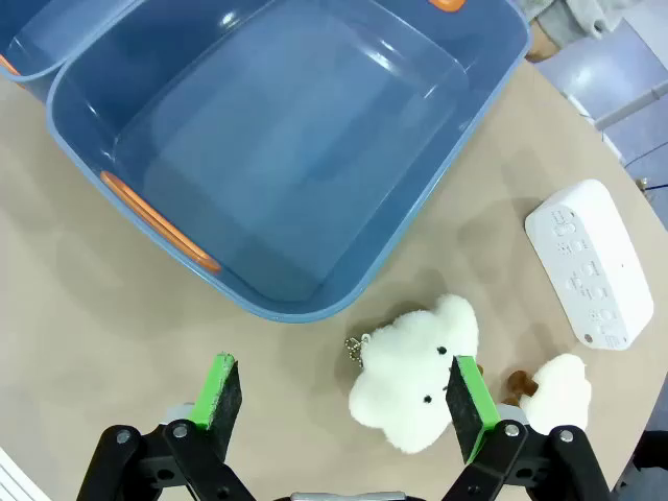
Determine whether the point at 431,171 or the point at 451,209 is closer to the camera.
the point at 431,171
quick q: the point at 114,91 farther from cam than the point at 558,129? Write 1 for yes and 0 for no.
0
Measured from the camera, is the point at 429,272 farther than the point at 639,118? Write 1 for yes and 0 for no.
0
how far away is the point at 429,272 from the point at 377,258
0.120 m
